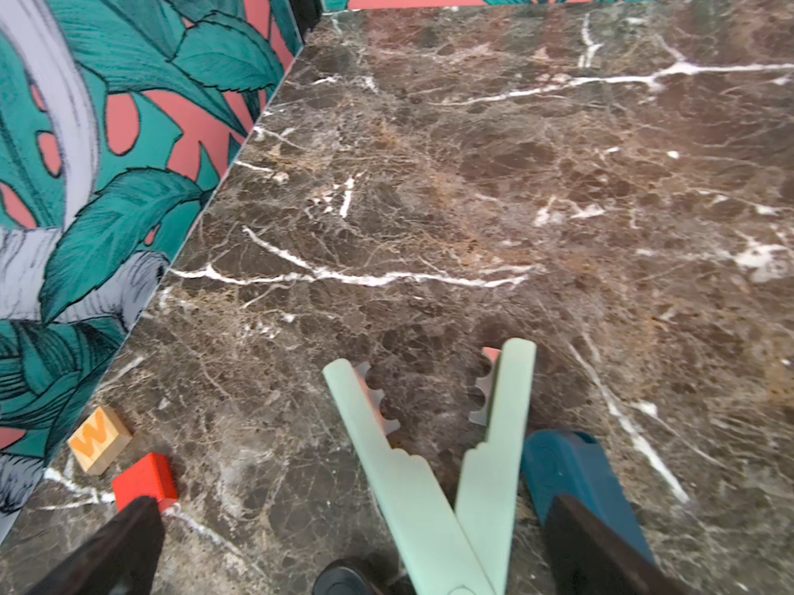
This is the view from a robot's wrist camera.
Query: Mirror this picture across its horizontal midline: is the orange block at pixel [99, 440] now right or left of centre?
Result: Left.
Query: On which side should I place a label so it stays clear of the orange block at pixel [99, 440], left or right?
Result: Right.
